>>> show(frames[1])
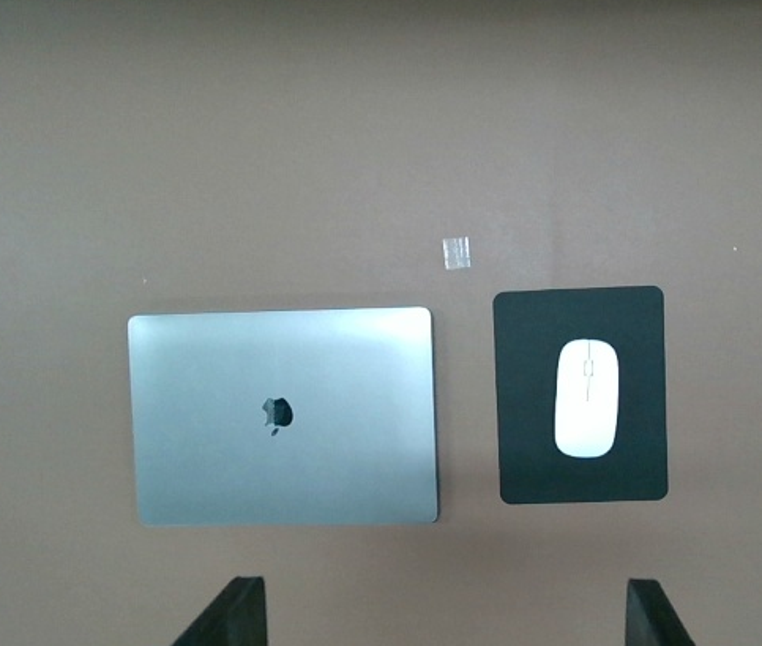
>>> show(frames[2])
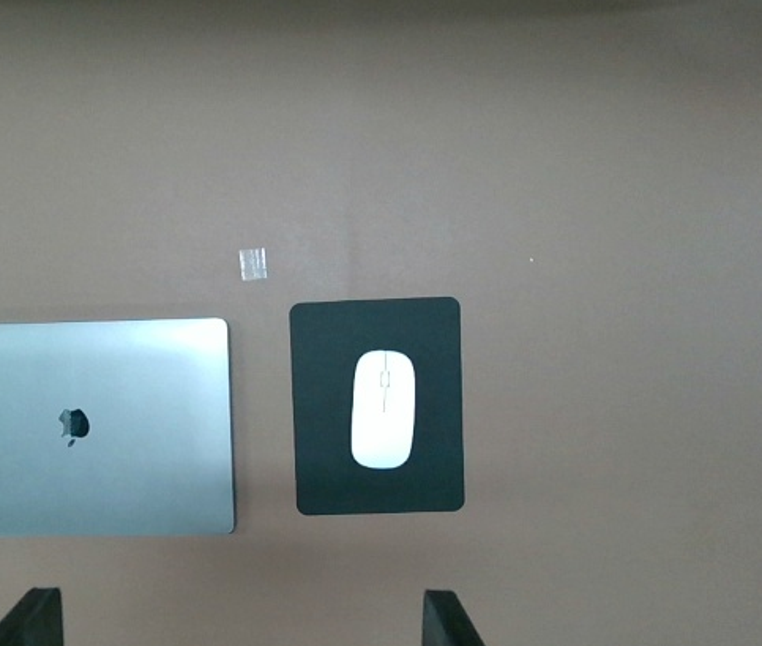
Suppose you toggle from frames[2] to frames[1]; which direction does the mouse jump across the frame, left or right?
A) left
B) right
B
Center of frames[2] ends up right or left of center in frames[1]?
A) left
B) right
B
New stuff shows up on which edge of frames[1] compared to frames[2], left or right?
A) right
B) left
B
